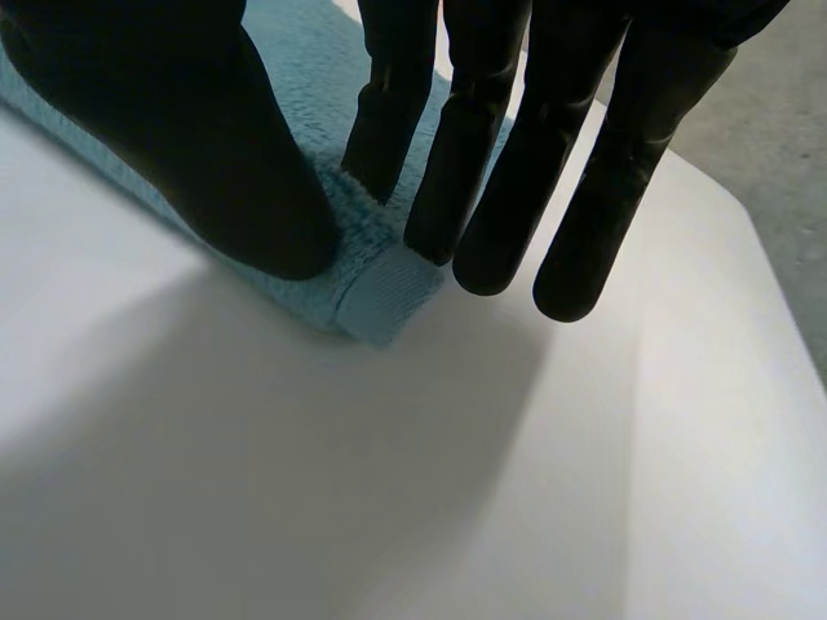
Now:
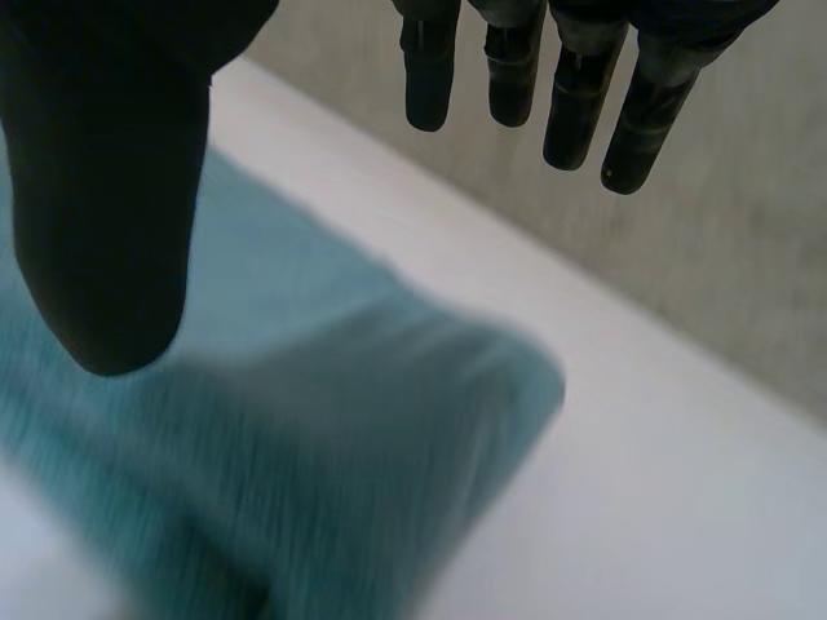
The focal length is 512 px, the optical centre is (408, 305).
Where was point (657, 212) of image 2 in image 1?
out of view
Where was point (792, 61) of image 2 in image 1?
out of view
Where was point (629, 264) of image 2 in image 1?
out of view
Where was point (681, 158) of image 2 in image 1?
out of view
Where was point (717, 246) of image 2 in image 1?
out of view
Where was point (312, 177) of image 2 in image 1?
out of view
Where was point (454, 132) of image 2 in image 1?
out of view
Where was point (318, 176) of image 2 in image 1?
out of view
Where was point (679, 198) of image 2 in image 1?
out of view
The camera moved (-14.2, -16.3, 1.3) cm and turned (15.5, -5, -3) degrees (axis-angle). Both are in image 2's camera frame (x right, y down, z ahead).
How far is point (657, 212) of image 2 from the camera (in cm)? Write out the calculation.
In image 1: out of view, so can't triangulate
Depth by eye ≈ 58.9 cm
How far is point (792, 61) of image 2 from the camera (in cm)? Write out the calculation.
In image 1: out of view, so can't triangulate
Depth by eye ≈ 50.0 cm
